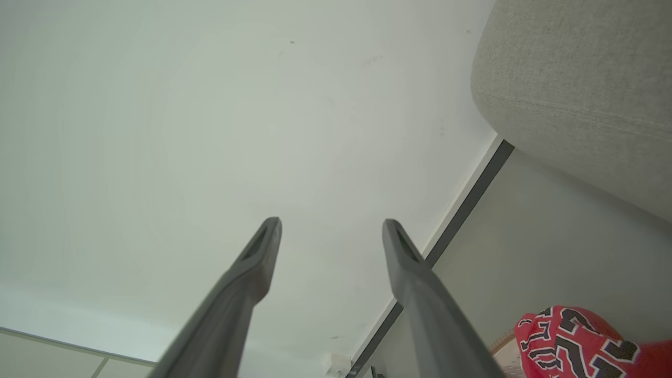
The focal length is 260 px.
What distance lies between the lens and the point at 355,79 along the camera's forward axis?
0.558m

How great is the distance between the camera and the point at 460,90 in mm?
575

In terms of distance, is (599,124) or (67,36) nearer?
(599,124)

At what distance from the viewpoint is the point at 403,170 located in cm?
66.7

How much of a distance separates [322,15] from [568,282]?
0.692 m

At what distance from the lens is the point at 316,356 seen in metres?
1.056

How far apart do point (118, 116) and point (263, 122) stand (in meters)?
0.332

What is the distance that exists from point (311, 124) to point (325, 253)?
388 millimetres

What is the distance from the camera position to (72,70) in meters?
0.524

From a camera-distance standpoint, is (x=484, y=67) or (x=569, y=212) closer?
(x=484, y=67)

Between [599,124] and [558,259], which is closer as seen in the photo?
[599,124]

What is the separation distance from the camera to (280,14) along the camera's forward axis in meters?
0.495

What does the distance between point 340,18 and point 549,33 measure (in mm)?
410

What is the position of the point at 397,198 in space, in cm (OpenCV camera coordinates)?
(18.2, -3.2, 70.7)

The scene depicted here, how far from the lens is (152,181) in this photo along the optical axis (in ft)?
2.170

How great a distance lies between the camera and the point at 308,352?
3.423 feet

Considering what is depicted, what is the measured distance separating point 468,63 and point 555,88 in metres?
0.414

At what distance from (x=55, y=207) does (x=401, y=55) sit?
0.982 meters

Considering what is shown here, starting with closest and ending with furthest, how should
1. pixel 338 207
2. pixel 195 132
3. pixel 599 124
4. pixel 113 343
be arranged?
pixel 599 124 < pixel 195 132 < pixel 338 207 < pixel 113 343

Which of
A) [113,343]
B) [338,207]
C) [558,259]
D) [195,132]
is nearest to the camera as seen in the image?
[558,259]

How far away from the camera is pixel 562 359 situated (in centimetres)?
28.2

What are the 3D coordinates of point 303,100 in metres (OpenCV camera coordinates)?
(-0.063, -0.248, 0.577)

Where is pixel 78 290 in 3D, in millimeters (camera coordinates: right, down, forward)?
(-856, 273, 836)
